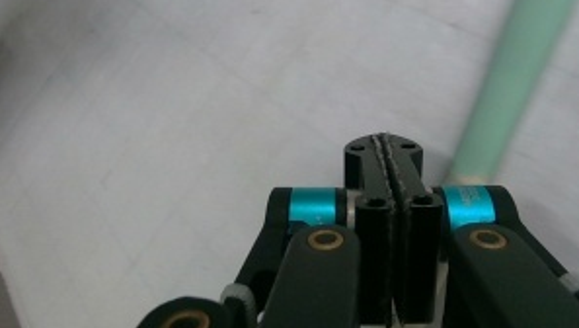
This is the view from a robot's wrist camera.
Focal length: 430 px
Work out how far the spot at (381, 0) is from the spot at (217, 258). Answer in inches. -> roughly 3.7 inches
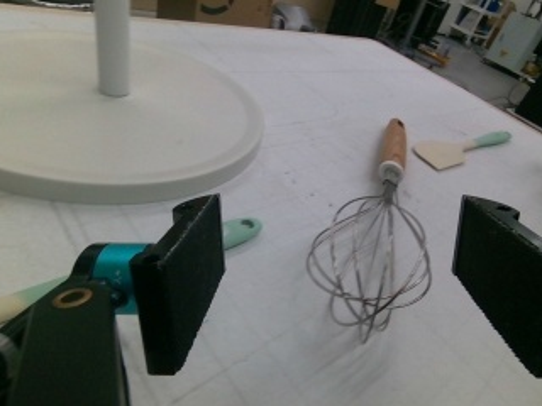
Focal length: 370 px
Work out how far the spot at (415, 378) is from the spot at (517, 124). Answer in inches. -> roughly 20.1 inches
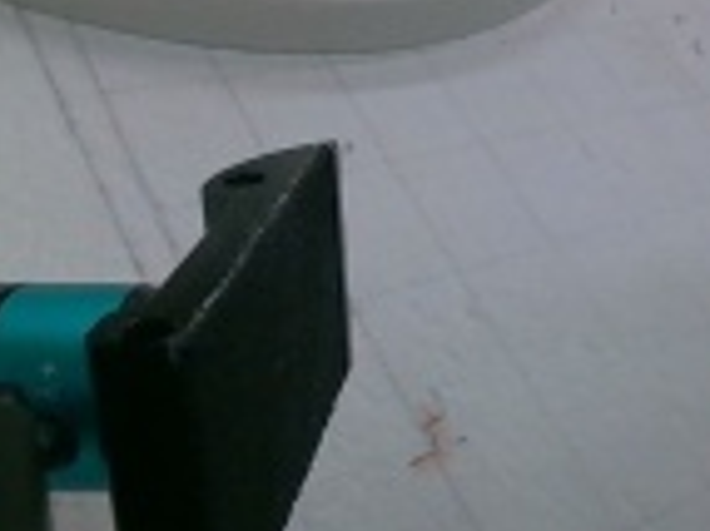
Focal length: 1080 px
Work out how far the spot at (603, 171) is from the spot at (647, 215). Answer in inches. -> roughly 0.5 inches
